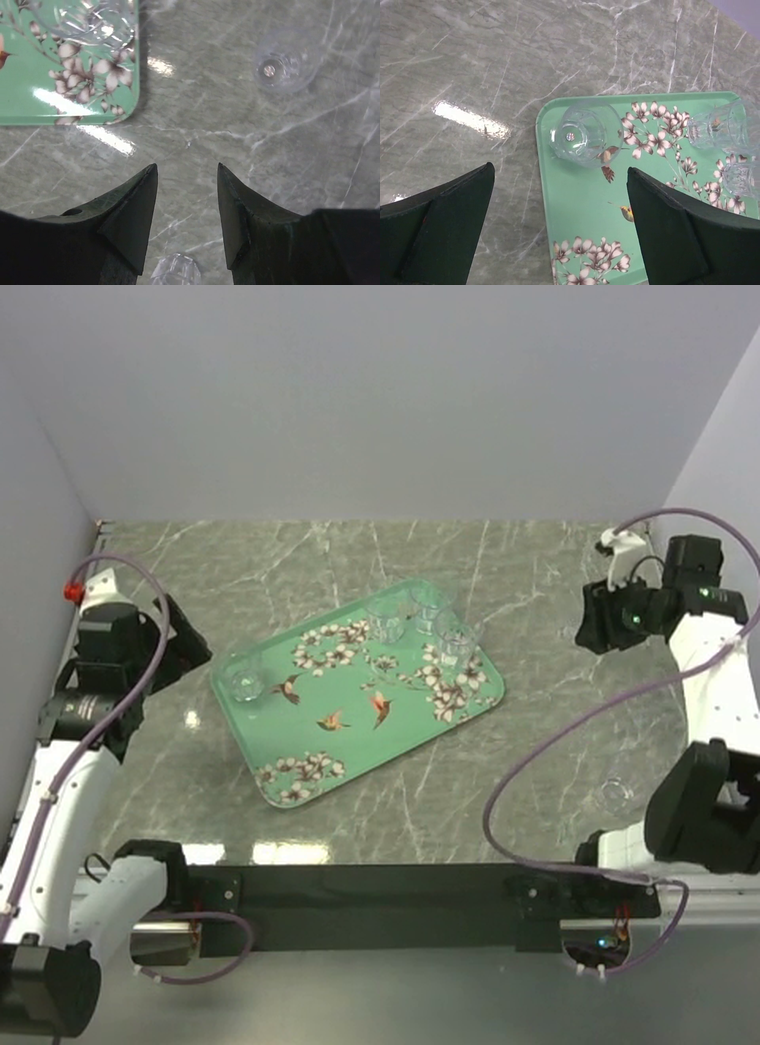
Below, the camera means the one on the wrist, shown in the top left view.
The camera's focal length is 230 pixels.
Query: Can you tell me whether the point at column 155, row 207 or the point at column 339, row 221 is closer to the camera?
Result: The point at column 339, row 221.
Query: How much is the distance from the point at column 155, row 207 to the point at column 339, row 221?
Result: 0.322 m.
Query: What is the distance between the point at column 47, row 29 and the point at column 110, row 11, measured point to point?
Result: 0.090 m.
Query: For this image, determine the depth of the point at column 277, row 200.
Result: 0.318 m.
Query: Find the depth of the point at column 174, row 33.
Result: 0.303 m.
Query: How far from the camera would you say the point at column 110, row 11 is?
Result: 0.302 m.
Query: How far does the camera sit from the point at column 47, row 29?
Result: 0.311 m.
